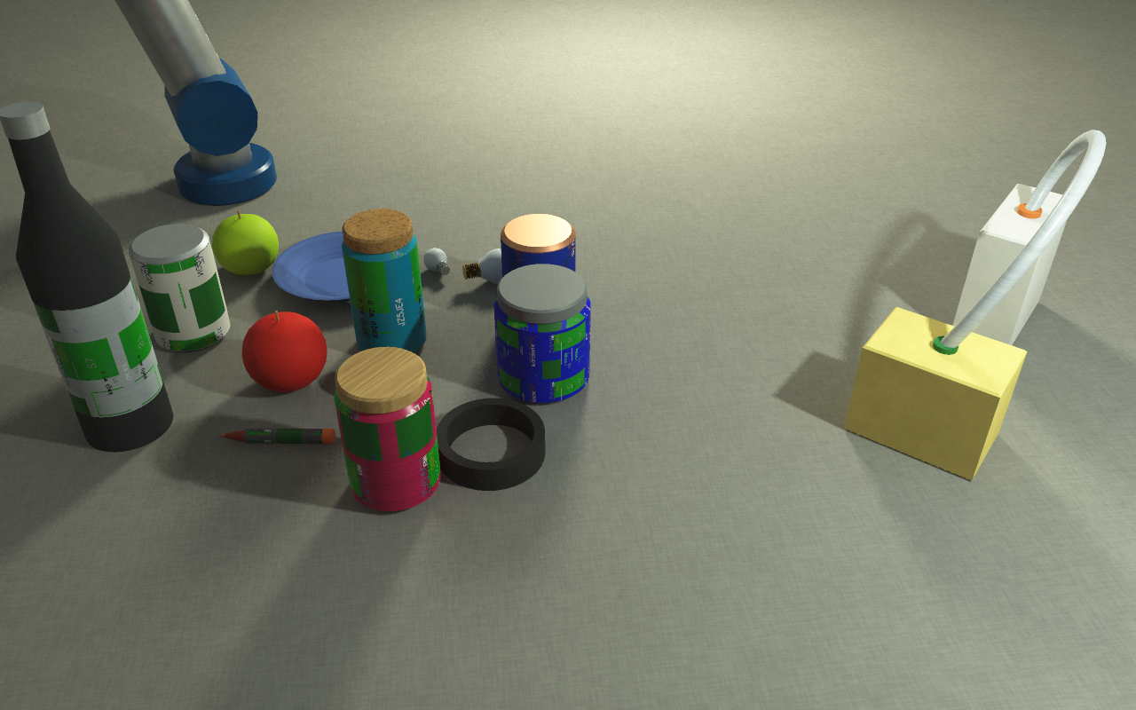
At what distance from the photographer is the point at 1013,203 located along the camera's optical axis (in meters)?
0.97

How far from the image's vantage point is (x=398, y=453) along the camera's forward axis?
2.491 feet

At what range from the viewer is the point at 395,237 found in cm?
89.3

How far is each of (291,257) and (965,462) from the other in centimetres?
73.0

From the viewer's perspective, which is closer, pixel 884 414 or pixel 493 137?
pixel 884 414

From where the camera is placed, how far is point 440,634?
70.4cm

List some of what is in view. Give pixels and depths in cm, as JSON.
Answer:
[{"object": "jar", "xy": [542, 333], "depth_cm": 86.0}]

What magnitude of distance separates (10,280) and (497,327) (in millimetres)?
595

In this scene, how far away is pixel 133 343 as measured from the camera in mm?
818

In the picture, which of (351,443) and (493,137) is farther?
(493,137)

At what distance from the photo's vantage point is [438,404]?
914mm

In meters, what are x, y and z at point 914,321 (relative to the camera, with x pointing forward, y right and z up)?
(0.858, 0.305, 0.029)

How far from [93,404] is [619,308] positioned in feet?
1.69

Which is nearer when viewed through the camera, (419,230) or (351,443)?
(351,443)

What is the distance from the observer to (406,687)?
0.67 meters

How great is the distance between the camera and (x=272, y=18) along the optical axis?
6.007 ft

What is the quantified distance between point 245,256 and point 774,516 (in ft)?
2.06

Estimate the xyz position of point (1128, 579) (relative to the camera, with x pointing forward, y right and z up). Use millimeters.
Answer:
(745, 428, -172)
